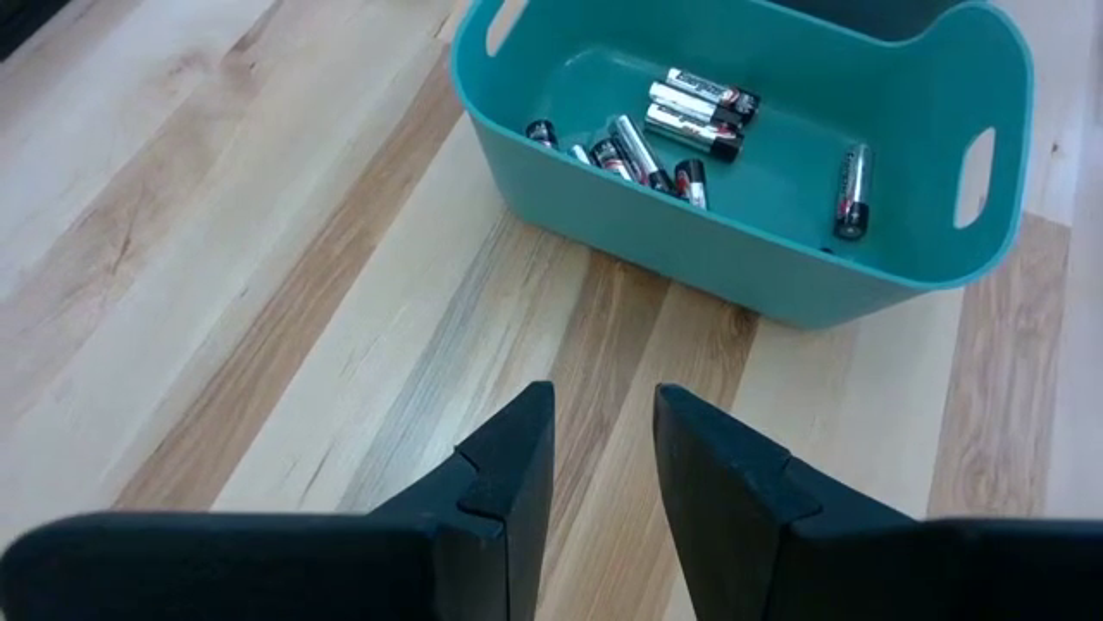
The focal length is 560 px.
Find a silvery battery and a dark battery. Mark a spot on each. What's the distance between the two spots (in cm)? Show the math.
Silvery battery: pixel (729, 97), depth ≈ 27.9 cm
Dark battery: pixel (691, 169), depth ≈ 26.2 cm
Gap across the image ≈ 4.7 cm
Depth gap = 27.9 - 26.2 = 1.7 cm
Distance = √(gap across the image² + depth gap²) = √(4.7² + 1.7²) = 5.0 cm
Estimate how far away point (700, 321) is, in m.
0.251
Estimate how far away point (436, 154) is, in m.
0.279
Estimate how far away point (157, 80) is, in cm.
29.1
